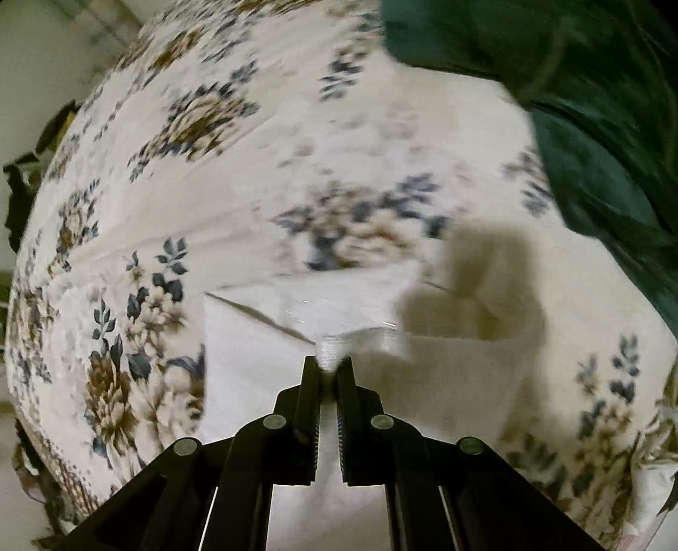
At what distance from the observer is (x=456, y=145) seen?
261mm

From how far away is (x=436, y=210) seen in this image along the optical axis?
253mm

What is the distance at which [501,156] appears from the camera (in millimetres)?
252

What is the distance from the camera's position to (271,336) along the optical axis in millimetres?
242

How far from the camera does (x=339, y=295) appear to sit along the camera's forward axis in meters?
0.245

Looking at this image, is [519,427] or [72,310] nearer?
[519,427]

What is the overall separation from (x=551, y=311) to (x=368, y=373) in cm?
21.0

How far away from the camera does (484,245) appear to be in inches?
9.45

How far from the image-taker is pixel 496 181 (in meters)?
0.249

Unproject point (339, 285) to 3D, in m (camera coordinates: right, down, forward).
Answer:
(0.000, 0.009, 0.249)

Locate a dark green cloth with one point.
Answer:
[588, 88]

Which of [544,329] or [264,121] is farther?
[264,121]

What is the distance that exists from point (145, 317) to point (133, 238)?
0.336 feet

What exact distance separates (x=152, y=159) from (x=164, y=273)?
17.6 cm

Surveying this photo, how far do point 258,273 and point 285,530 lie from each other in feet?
0.845

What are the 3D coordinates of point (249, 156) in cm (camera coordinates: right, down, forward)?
(-9.8, -13.4, 29.4)

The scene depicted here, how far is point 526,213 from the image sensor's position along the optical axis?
239 millimetres

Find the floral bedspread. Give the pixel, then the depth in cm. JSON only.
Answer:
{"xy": [235, 182], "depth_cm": 28.9}

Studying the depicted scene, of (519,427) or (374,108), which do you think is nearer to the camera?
(519,427)
